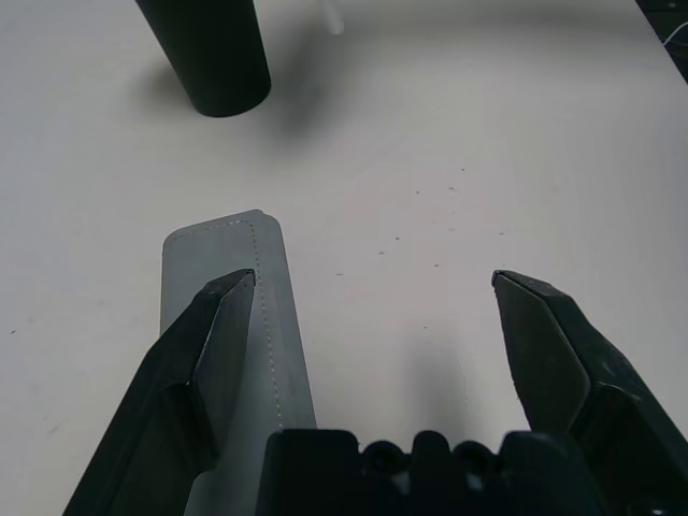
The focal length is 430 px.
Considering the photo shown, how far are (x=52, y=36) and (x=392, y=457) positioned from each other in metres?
0.53

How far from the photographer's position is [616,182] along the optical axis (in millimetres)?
216

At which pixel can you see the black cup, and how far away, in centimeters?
(210, 54), 25.8 centimeters

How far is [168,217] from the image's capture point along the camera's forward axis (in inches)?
9.65

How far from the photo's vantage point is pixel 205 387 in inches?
3.28

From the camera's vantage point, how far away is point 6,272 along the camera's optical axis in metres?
0.24

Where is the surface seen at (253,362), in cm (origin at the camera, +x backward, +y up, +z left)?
(-16.0, -4.1, 3.5)

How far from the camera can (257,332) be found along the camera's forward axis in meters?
0.17

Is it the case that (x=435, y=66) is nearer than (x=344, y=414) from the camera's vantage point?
No

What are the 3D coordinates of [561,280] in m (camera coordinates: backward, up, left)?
(-0.188, -0.011, -0.097)

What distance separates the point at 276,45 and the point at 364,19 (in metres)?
0.08

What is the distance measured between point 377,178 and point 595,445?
18.3 cm

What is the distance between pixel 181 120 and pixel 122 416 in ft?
0.90

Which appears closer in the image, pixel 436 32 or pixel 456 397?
pixel 456 397

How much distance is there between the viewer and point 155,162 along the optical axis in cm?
27.6

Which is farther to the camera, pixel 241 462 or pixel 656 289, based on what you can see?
pixel 656 289

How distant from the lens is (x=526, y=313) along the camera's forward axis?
0.10 m

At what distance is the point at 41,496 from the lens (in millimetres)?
163
